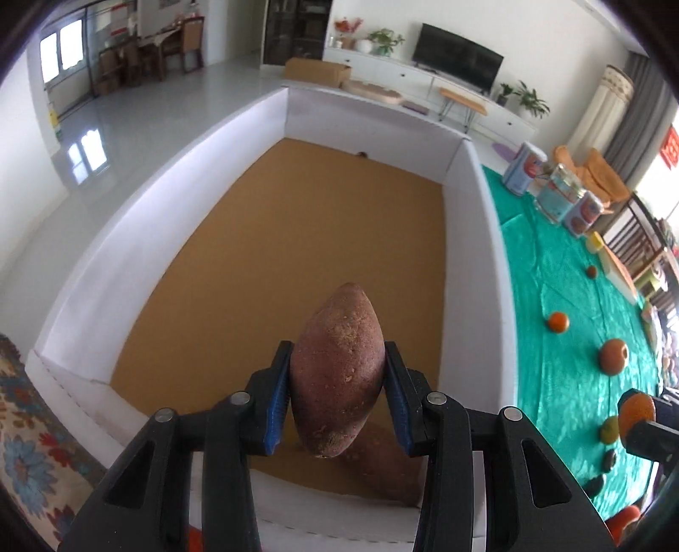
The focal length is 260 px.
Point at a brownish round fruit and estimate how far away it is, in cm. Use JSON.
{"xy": [557, 322], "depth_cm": 26.1}
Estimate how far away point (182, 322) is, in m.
0.207
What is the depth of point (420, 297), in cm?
26.5
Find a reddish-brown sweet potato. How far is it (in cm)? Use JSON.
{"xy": [338, 353], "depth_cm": 9.1}
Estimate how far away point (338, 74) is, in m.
1.916
